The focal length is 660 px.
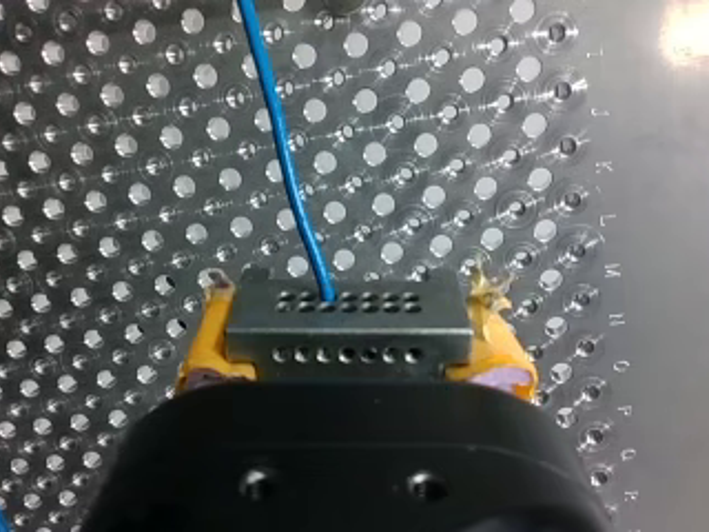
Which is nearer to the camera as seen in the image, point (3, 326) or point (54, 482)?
point (3, 326)

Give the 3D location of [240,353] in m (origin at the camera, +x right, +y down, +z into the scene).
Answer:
(-0.021, 0.016, 0.119)

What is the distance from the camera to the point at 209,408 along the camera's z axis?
8.4 cm

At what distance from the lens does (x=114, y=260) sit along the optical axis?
0.946ft

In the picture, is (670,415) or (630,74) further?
(670,415)

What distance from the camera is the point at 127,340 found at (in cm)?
29.9

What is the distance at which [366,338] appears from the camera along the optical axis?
11.6 cm

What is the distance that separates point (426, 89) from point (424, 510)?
20.4cm

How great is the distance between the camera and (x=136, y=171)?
0.28m

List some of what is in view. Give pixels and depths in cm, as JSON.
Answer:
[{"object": "connector", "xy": [342, 329], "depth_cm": 11.7}]

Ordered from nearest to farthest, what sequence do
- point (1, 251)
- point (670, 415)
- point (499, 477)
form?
point (499, 477) < point (670, 415) < point (1, 251)

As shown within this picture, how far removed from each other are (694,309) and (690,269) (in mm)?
16

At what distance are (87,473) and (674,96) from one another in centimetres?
30.4

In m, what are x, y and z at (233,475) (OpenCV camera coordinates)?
(-0.014, 0.023, 0.074)

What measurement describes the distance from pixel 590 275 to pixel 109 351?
21.1 centimetres

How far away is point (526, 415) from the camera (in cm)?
8.4

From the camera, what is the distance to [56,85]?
27.0 centimetres

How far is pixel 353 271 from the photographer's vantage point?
27.5cm
